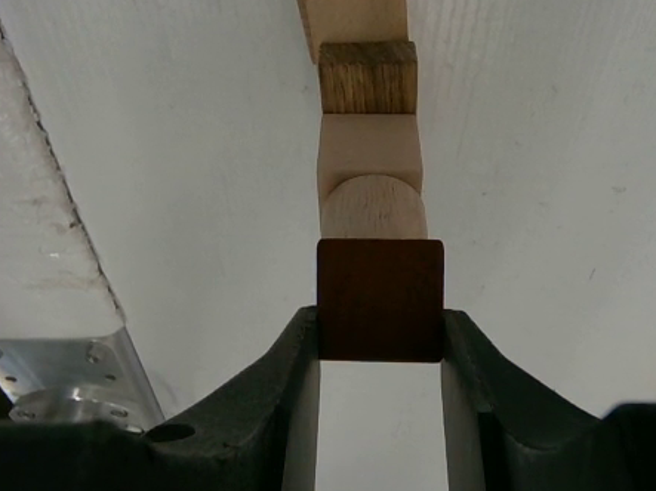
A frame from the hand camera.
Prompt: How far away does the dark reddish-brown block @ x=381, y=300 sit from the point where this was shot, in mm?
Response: 133 millimetres

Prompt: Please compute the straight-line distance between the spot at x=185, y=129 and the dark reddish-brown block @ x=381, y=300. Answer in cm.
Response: 15.8 centimetres

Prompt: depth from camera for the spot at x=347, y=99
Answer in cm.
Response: 17.8 centimetres

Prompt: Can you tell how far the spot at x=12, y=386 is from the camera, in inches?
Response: 15.5 inches

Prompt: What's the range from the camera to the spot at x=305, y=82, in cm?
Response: 23.9 centimetres

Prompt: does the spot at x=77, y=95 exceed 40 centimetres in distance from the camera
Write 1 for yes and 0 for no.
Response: 0

